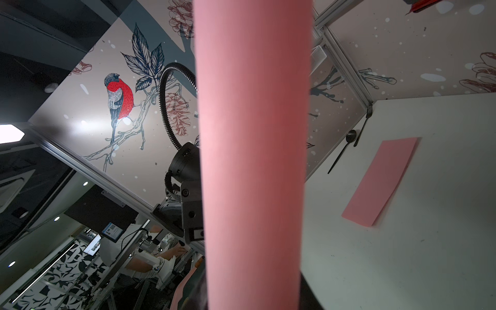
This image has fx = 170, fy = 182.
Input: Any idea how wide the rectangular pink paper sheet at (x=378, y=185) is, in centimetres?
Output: 9.6 centimetres
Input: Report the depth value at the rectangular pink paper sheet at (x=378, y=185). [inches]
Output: 20.6 inches
